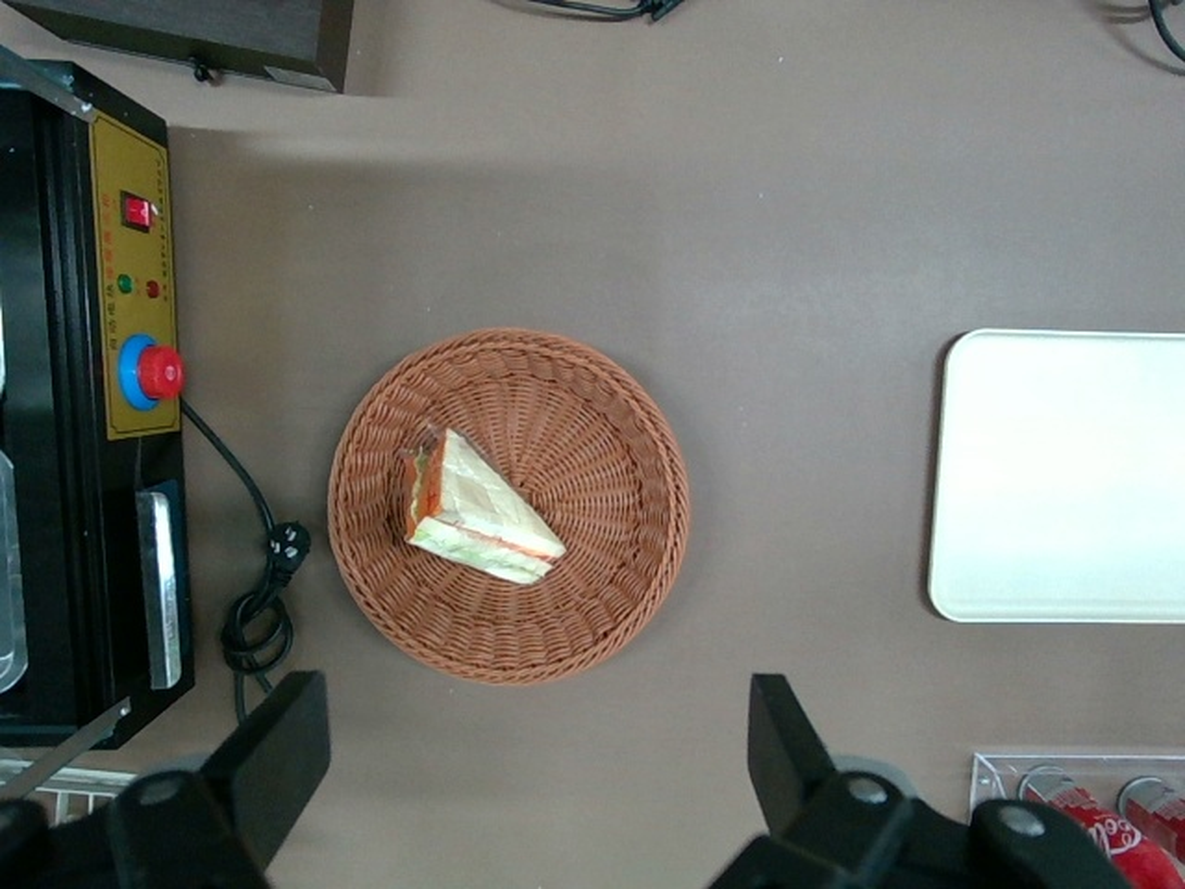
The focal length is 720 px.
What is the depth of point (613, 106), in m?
0.60
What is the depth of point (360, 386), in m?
0.62
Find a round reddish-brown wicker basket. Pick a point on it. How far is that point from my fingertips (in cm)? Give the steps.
Where the fingertips would meet: at (544, 684), depth ≈ 16.3 cm
Round reddish-brown wicker basket: at (565, 425), depth ≈ 61.3 cm
Ahead = object depth − fingertip depth = 61.3 − 16.3 = 45.0 cm
Right of the fingertips ≈ -1.5 cm
Down from the fingertips ≈ -7.7 cm
Distance = √(ahead² + right² + down²) = √(45.0² + (-1.5)² + (-7.7)²) = 45.7 cm
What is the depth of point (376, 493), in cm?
60.6
